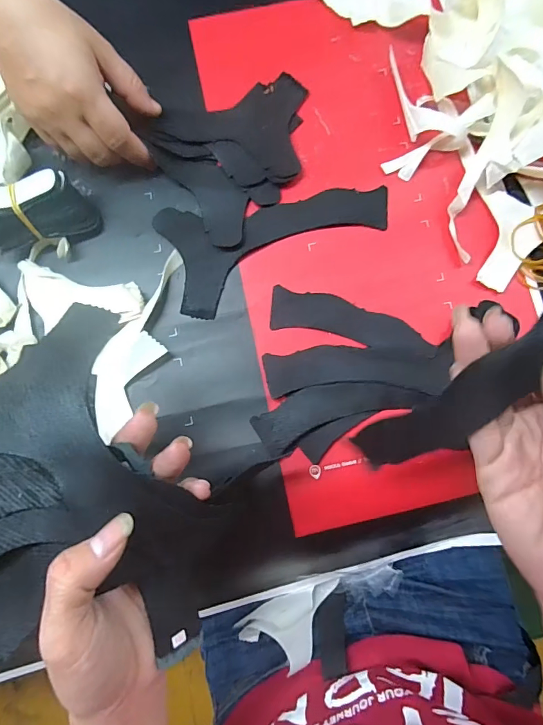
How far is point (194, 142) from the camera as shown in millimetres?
348

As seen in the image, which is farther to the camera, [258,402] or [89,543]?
[258,402]

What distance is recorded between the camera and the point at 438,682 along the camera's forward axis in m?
0.31

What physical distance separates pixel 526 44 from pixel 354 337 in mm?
272

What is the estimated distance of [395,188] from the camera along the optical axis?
0.35 meters

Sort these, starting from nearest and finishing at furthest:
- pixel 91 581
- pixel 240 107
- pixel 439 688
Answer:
1. pixel 91 581
2. pixel 439 688
3. pixel 240 107

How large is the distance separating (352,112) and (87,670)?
416 millimetres

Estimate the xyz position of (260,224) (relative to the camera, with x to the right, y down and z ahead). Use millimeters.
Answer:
(-9, -112, 341)

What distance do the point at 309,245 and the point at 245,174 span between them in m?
0.08

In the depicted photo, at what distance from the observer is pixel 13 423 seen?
189 mm

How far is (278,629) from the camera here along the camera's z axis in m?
0.38

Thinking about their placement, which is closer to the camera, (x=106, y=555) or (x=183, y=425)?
(x=106, y=555)

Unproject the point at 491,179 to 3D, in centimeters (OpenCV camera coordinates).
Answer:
(17.5, -14.6, 33.4)

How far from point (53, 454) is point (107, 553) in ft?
0.16

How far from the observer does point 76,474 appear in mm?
187

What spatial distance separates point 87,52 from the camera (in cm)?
28.6

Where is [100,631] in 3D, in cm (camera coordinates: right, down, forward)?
(-7.4, 11.6, 18.1)

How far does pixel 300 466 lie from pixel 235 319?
0.12m

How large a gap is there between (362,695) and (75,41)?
1.586ft

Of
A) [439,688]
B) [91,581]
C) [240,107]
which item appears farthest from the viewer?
[240,107]

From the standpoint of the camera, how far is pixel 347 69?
36.3 cm

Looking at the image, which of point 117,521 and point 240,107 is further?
point 240,107

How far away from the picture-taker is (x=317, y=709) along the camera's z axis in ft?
0.98
